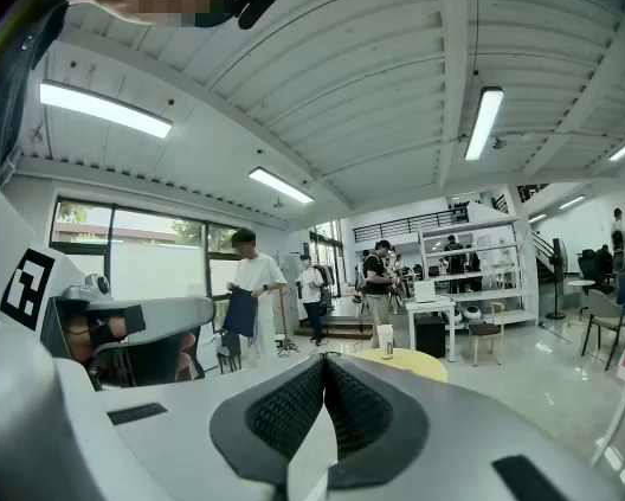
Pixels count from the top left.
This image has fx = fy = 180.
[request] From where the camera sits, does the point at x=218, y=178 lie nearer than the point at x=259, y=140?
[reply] No.
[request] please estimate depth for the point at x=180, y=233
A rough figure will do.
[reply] I'd estimate 2.9 metres.
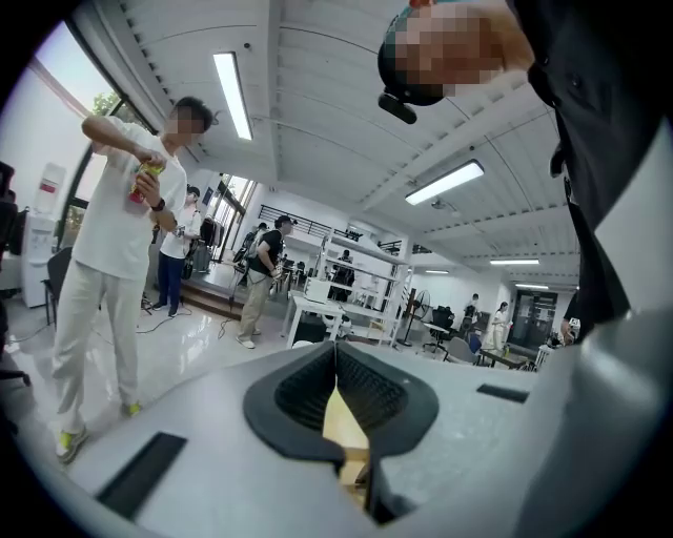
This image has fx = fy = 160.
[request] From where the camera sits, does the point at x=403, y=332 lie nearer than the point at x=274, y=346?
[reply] No.
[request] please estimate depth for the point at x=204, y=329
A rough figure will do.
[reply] I'd estimate 1.7 metres.
